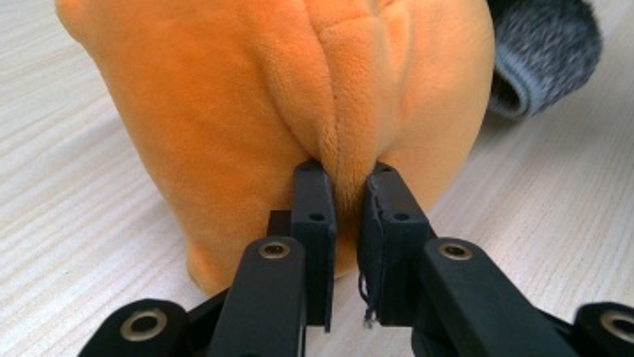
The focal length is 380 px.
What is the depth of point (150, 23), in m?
0.09
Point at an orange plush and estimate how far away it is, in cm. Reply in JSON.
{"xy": [288, 85], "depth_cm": 8.2}
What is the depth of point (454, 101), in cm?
10.1
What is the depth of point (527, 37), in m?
0.16
